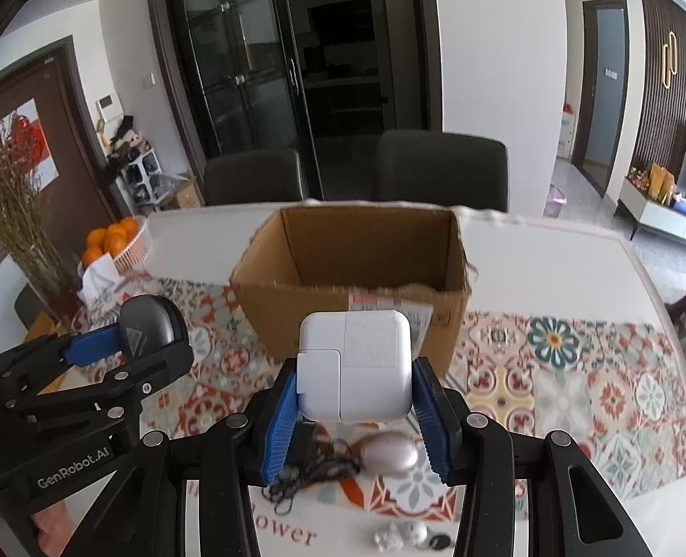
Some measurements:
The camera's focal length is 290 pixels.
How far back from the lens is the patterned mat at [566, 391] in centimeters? 27.9 centimeters
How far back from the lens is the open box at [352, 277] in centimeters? 43.9 centimeters
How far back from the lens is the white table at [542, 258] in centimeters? 45.9 centimeters
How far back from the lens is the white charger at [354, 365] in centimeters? 10.5 centimeters
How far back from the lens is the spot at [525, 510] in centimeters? 19.0 centimeters
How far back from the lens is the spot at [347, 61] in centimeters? 270.5 centimeters
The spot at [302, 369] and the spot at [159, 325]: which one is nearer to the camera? the spot at [302, 369]
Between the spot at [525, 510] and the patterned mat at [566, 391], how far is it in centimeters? 16.7 centimeters
